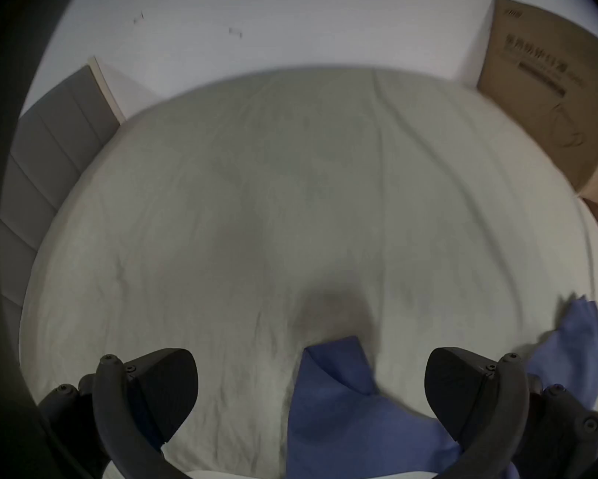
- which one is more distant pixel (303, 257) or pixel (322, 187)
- Of pixel (303, 257) and pixel (322, 187), the one with the larger depth is pixel (322, 187).
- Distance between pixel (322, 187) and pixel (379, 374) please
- The distance from pixel (322, 187) to pixel (379, 374) is 0.184 m.
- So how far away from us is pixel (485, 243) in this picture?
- Pixel (485, 243) lies at roughly 0.160 m from the camera.
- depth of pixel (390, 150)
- Pixel (390, 150) sits 0.249 m from the camera.
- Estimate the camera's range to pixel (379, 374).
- Pixel (379, 374) is at a depth of 0.120 m.
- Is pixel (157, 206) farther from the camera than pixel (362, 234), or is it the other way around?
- Given pixel (157, 206) and pixel (362, 234), the farther one from the lens is pixel (157, 206).
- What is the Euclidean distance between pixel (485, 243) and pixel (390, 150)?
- The Euclidean distance from pixel (485, 243) to pixel (390, 150) measures 0.168 m.
